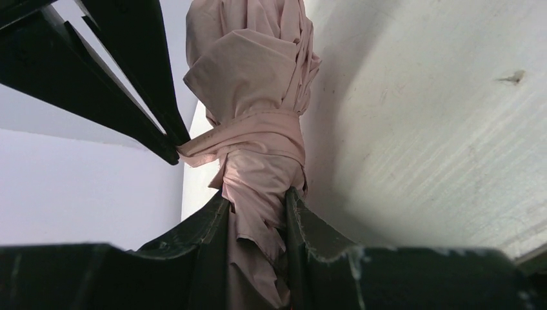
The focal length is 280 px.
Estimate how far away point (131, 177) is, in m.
0.82
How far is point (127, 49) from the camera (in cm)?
9.8
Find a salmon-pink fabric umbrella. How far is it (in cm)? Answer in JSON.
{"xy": [253, 61], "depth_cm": 12.2}
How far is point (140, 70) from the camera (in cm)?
10.4
